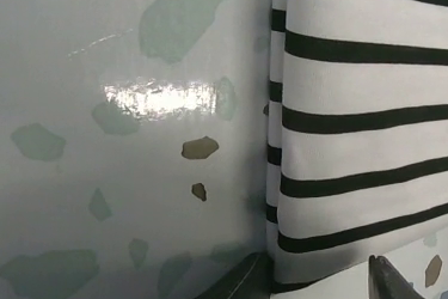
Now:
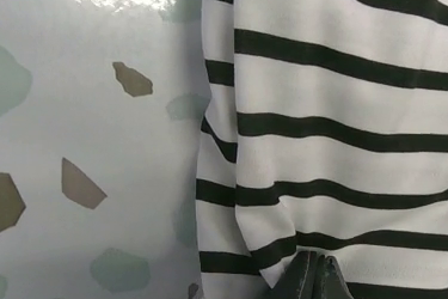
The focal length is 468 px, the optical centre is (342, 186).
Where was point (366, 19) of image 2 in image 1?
out of view
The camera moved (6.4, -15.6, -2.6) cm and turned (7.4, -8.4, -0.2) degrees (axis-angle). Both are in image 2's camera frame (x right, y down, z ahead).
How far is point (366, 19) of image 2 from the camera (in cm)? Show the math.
Same point in image 1: out of view, so can't triangulate
Estimated depth ≈ 12.3 cm
